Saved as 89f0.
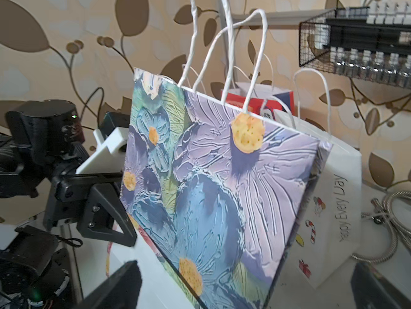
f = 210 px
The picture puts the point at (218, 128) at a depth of 15 cm.
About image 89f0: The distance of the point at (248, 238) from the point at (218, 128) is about 7 cm.
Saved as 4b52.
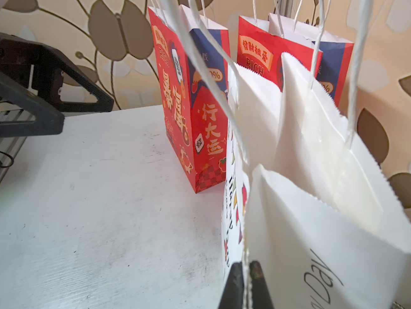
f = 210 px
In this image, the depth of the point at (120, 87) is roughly 71 cm.
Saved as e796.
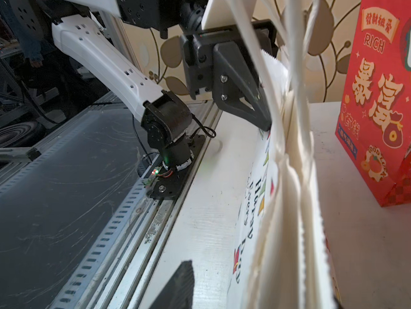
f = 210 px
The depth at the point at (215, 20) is 21 cm.
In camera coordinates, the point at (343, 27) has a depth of 51 cm.
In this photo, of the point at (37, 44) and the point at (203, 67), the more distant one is the point at (37, 44).
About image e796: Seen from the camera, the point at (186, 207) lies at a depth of 42 cm.
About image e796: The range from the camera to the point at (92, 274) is 37 cm.
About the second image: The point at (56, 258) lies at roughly 37 cm from the camera.
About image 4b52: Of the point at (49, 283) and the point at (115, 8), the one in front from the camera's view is the point at (49, 283).
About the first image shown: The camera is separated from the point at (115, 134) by 28 cm.
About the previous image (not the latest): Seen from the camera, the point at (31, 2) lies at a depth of 56 cm.
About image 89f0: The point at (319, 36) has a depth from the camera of 38 cm.
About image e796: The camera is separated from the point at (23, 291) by 39 cm.
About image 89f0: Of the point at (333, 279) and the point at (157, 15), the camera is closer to the point at (333, 279).
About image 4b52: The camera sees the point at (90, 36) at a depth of 62 cm.
